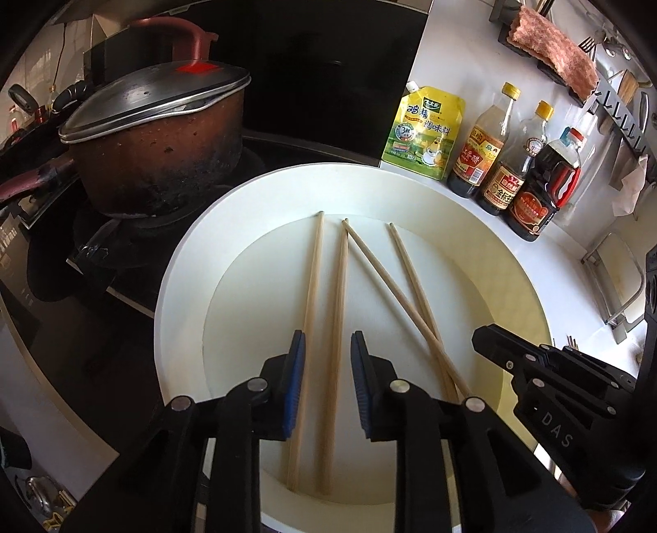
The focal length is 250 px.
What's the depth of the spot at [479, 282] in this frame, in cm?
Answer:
Estimated at 23.6 cm.
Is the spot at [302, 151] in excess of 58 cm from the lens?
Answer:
No
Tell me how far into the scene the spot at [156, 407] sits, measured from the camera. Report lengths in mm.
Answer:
The camera is 137 mm from the spot at [156, 407].
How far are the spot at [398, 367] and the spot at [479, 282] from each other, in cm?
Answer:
It's about 14.1 cm.
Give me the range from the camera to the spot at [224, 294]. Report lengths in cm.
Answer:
Close to 18.2 cm.
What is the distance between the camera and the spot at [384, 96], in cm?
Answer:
31.3 cm, roughly.
